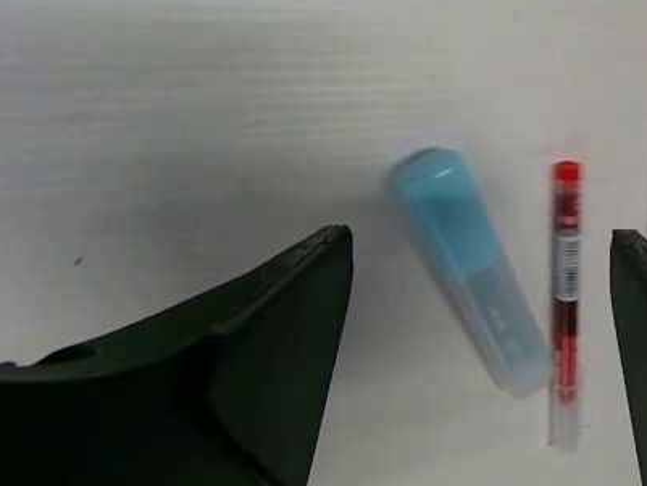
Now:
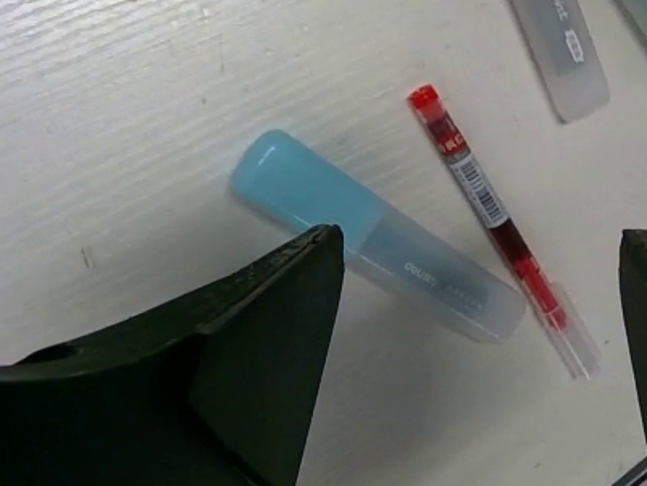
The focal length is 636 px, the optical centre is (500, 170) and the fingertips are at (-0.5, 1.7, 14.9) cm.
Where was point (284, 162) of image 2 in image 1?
[450, 185]
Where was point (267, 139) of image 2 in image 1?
[444, 157]
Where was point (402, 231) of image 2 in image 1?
[501, 278]
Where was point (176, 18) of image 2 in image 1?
[421, 16]
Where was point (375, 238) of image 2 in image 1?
[479, 276]
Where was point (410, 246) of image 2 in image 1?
[501, 292]
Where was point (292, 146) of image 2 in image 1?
[464, 174]
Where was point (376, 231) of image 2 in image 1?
[484, 271]
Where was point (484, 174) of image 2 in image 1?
[581, 255]
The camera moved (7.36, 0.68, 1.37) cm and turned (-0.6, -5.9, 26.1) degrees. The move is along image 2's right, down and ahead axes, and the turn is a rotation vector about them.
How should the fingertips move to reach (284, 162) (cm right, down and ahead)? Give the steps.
In image 1: (450, 185)
Lens distortion: small
Without the rotation = (450, 185) rotated by (0.6, 5.9, -26.1) degrees = (524, 184)
Disparity in x = 524 - 284 = 240 px
Pixels from centre = 524 - 500 = 24 px
Depth = (focal length * move right - pixels from centre * move ahead) / disparity = (636 * 7.36 - 24 * 1.37) / 240 = (4680.96 - 32.88) / 240 = 4648.08 / 240 = 19.4 cm
Right of the camera = (x - centre x) * depth / focal length = (284 - 500) * 19.4 / 636 = -6.6 cm
Down from the camera = (y - centre y) * depth / focal length = (162 - 170) * 19.4 / 636 = -0.2 cm
From the fingertips = (right, down, depth) - fingertips = (-6.6, -0.2, 19.4) - (-0.5, 1.7, 14.9) = (-6.1, -1.9, 4.5) cm
Between the fingers? no
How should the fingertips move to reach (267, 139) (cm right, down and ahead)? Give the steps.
In image 1: (444, 157)
Lens distortion: small
Without the rotation = (444, 157) rotated by (0.6, 5.9, -26.1) degrees = (506, 162)
Disparity in x = 506 - 267 = 239 px
Pixels from centre = 506 - 500 = 6 px
Depth = (focal length * move right - pixels from centre * move ahead) / disparity = (636 * 7.36 - 6 * 1.37) / 239 = (4680.96 - 8.22) / 239 = 4672.74 / 239 = 19.6 cm
Right of the camera = (x - centre x) * depth / focal length = (267 - 500) * 19.6 / 636 = -7.2 cm
Down from the camera = (y - centre y) * depth / focal length = (139 - 170) * 19.6 / 636 = -1.0 cm
From the fingertips = (right, down, depth) - fingertips = (-7.2, -1.0, 19.6) - (-0.5, 1.7, 14.9) = (-6.7, -2.7, 4.7) cm
Between the fingers? no
